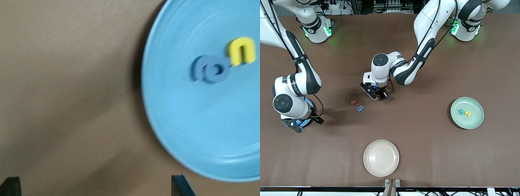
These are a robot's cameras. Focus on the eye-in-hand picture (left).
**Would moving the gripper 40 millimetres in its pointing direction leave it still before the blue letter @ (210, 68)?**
Yep

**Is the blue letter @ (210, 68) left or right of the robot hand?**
Right

